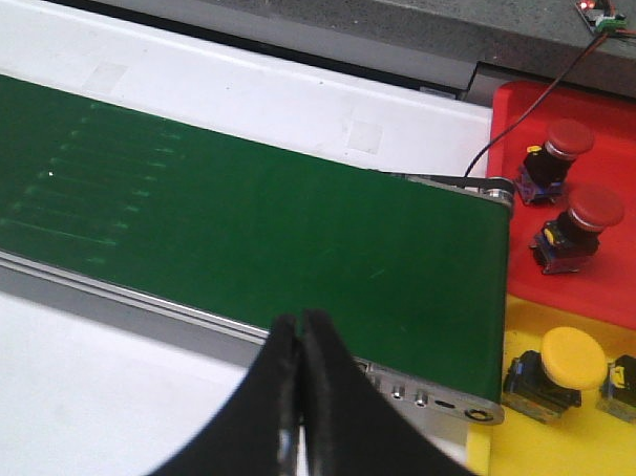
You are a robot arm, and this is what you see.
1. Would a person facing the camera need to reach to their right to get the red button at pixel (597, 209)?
No.
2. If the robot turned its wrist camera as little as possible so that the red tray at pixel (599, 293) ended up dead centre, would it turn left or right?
Right.
